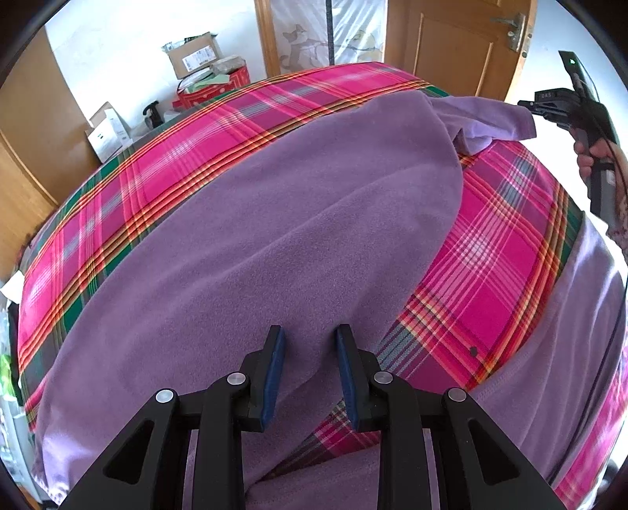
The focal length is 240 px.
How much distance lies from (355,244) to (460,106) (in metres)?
0.261

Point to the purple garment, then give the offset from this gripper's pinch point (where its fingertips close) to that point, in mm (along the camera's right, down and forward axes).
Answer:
(275, 235), offset (-24, -55, 20)

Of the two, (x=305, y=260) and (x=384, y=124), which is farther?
(x=384, y=124)

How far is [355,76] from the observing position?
0.283 metres

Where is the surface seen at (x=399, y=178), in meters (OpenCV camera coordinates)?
(0.064, -0.066, 0.161)

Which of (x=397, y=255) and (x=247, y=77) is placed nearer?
(x=397, y=255)

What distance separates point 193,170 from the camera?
19.6cm

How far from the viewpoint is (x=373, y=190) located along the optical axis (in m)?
0.155

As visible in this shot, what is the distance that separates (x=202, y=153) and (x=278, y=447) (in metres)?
0.254

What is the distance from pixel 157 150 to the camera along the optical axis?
0.226m

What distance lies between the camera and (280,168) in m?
0.175

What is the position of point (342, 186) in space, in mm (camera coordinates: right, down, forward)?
(21, -58, 164)

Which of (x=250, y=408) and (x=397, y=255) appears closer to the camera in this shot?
(x=250, y=408)

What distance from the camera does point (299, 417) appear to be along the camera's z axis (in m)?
0.107

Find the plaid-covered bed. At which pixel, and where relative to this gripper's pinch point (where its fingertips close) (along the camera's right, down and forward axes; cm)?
[506, 243], offset (15.0, -5.4, 1.3)

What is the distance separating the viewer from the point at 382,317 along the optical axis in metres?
0.127

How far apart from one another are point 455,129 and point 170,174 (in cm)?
28.4

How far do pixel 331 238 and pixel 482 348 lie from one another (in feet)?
0.380

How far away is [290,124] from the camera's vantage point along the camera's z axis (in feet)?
0.717
